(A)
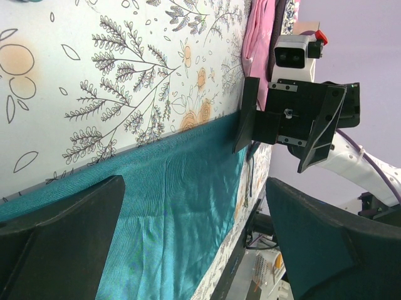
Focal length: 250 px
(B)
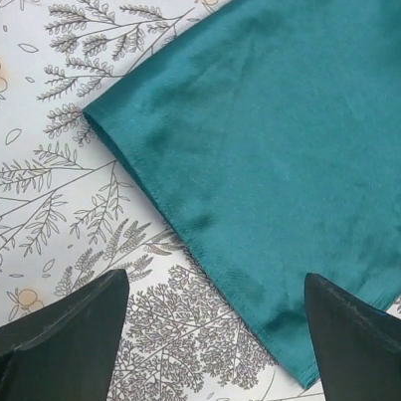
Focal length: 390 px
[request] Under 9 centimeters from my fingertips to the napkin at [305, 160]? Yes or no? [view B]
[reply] No.
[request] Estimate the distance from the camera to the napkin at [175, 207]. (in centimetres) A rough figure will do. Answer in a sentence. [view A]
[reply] The napkin at [175, 207] lies at roughly 23 centimeters from the camera.
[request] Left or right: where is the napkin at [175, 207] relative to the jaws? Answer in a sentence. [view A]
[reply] Relative to the gripper, the napkin at [175, 207] is on the left.
